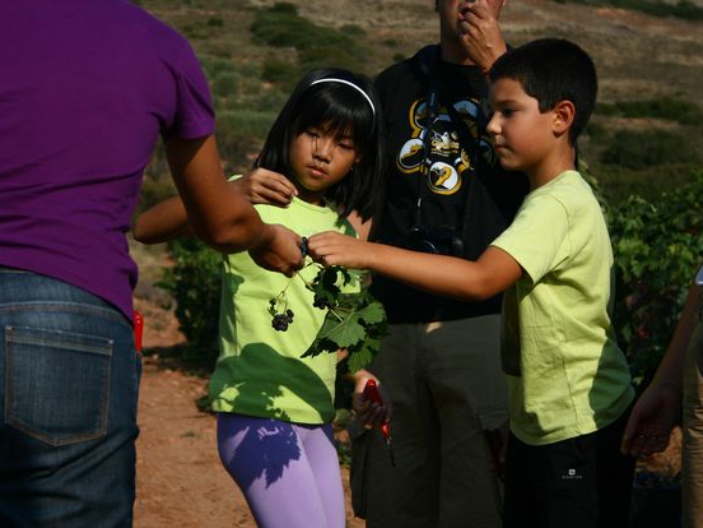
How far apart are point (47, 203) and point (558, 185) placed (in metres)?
1.50

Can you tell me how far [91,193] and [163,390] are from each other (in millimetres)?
7543

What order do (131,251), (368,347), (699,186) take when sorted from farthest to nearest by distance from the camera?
(131,251) > (699,186) > (368,347)

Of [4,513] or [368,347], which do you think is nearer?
[4,513]

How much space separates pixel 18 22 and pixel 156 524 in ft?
14.4

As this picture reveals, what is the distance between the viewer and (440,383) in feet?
13.2

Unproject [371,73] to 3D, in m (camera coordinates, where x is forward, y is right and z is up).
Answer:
(43.66, 0.65, 6.25)

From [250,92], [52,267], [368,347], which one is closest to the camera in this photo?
[52,267]

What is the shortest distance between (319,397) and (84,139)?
1.37 metres

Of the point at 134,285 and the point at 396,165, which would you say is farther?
the point at 396,165

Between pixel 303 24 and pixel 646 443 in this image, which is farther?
pixel 303 24

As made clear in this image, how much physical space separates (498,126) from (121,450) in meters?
1.48

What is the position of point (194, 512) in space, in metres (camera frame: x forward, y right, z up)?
(6.61, -0.78, -1.23)

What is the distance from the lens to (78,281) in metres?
2.35

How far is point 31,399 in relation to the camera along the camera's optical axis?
2302 millimetres

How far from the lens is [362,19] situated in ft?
208

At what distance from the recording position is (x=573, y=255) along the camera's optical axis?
3.32m

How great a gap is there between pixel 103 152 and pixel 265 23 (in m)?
53.9

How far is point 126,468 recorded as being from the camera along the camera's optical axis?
2464 millimetres

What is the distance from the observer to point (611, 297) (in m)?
3.57

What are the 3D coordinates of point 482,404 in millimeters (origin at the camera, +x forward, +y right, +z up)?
(3995, 392, -423)

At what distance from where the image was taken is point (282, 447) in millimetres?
3413

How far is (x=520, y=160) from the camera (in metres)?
3.46
